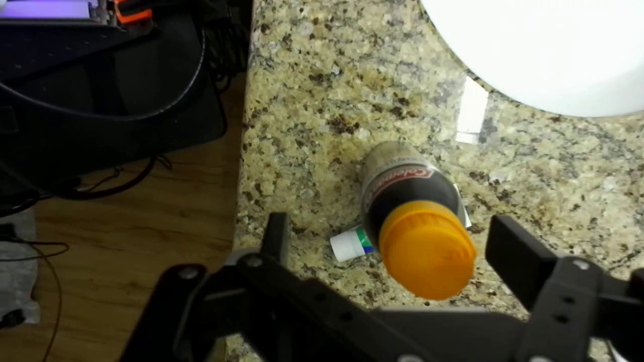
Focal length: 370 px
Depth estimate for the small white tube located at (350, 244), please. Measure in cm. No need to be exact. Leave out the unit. 32
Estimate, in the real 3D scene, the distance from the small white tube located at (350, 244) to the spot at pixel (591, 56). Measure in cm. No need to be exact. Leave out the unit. 24
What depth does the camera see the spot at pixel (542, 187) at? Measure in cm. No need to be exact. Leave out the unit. 31
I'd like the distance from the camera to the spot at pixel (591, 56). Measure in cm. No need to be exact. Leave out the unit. 28
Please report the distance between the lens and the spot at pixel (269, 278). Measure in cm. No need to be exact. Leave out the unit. 11
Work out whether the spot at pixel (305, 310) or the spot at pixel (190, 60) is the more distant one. spot at pixel (190, 60)
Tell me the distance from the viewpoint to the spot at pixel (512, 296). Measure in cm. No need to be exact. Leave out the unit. 33
